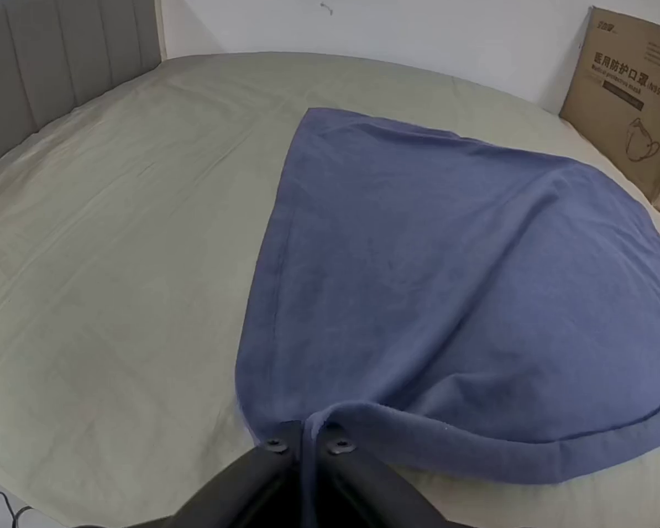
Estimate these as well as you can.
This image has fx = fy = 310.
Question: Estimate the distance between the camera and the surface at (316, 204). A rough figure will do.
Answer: 11 in

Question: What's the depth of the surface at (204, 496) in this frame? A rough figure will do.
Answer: 2 in

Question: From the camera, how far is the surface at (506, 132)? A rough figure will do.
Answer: 21 in

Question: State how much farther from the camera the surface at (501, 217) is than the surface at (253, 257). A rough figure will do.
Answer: 2 in

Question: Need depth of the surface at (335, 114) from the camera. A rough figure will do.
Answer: 17 in

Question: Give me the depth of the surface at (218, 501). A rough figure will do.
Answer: 2 in

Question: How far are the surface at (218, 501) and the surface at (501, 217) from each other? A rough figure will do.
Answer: 12 in

